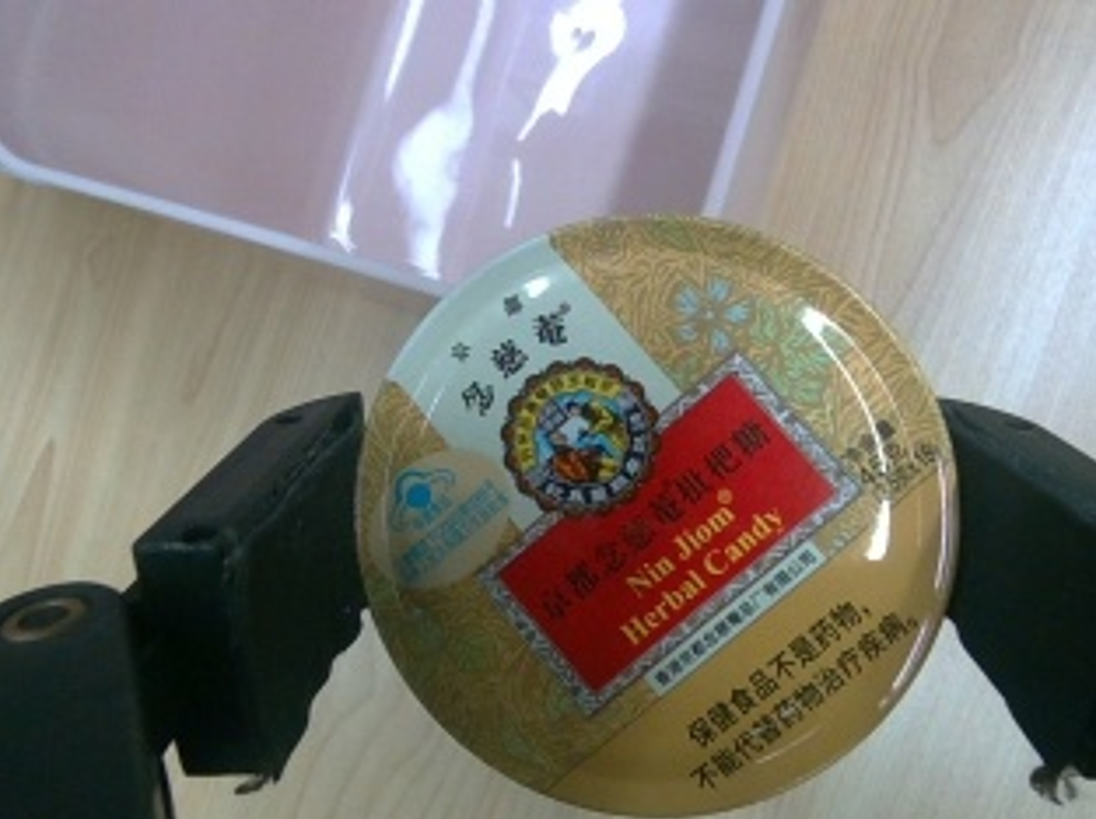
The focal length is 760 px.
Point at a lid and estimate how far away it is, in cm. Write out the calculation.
Pixel: (656, 470)
Opposite edges: (362, 516), (950, 516)
Size in the image = 950 − 362 = 588 px
Physical size ≈ 6.6 cm
Depth = focal length × physical size ÷ size in the image = 760 × 6.6 ÷ 588 = 8.5 cm
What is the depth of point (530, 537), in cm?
8.5
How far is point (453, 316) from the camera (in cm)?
8.4
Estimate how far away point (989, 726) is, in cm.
22.3
